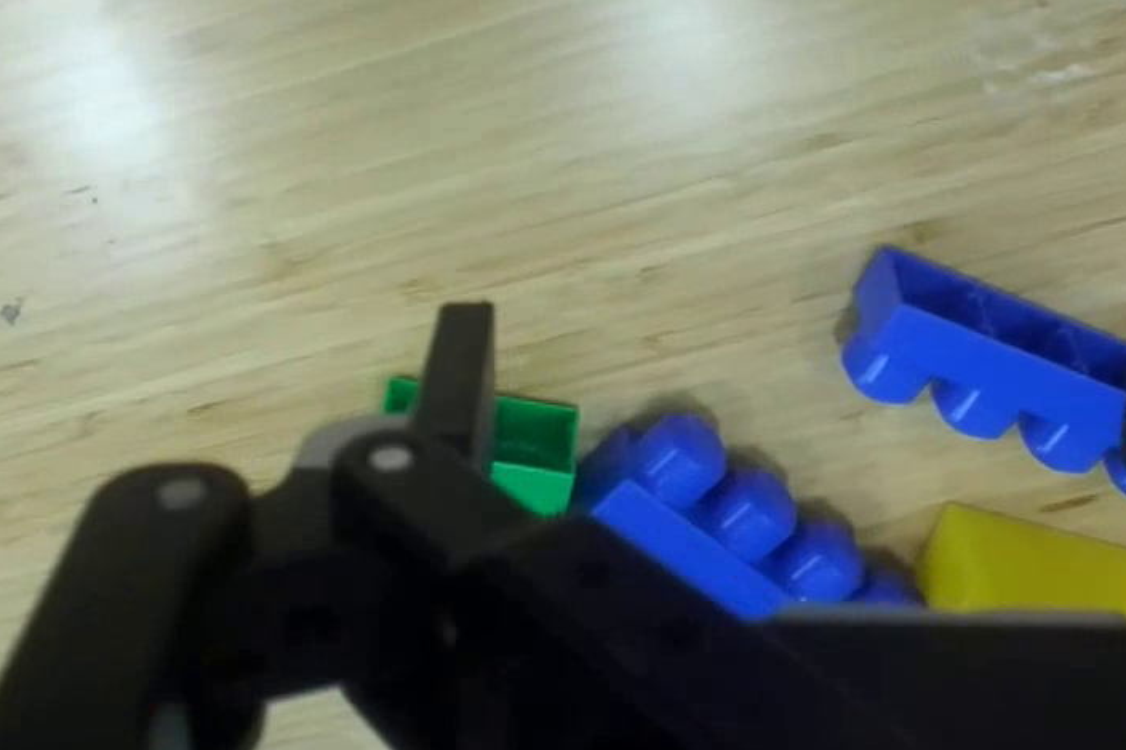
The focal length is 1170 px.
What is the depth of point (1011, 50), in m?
0.34
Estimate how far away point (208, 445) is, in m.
0.39
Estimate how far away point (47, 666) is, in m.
0.09
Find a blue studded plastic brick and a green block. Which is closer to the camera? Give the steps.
Blue studded plastic brick: pixel (1018, 370), depth ≈ 34.2 cm
Green block: pixel (535, 422), depth ≈ 37.9 cm
Comparison: 34.2 < 37.9
Closer: blue studded plastic brick
